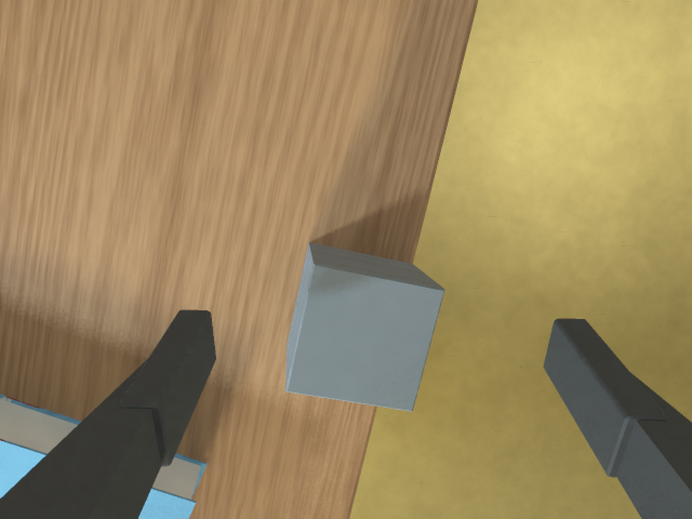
Depth of pixel (676, 224) from the viewer?
=> 102.0 cm
Estimate depth: the cube at pixel (361, 329).
=> 15.9 cm
Need the closer of pixel (253, 395) and pixel (53, 31) to the camera.
=> Pixel (53, 31)
Pixel (666, 334) is how far from the camera?
=> 106.8 cm
Distance from pixel (373, 231) to the cube at pixel (361, 329)?
=> 5.4 cm
which is deeper pixel (462, 108) or pixel (407, 276)
=> Pixel (462, 108)
